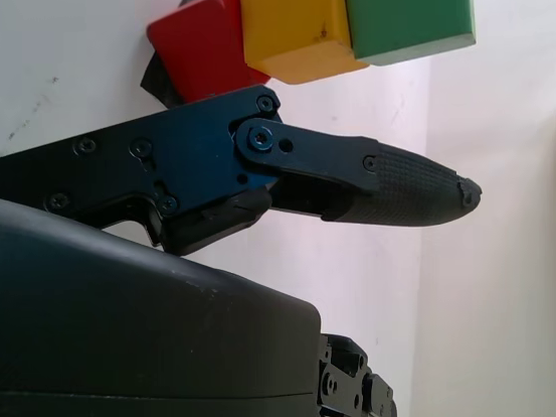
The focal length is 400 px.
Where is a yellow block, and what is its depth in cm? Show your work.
Location: (294, 7)
Endpoints: (243, 27), (347, 19)
Size in pixels = sqrt((347 - 243)**2 + (27 - 19)**2) = 104 px
True size ~ 4.6 cm
Depth = focal length * true size / size in pixels = 400 * 4.6 / 104 = 17.7 cm
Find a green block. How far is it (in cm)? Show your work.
Location: (410, 12)
Endpoints: (349, 17), (472, 8)
Size in pixels = sqrt((472 - 349)**2 + (17 - 8)**2) = 123 px
True size ~ 4.8 cm
Depth = focal length * true size / size in pixels = 400 * 4.8 / 123 = 15.6 cm
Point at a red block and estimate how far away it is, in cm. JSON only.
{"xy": [197, 41], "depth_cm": 18.3}
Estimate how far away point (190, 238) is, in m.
0.084
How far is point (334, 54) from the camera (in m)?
0.172
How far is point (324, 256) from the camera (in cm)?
35.0
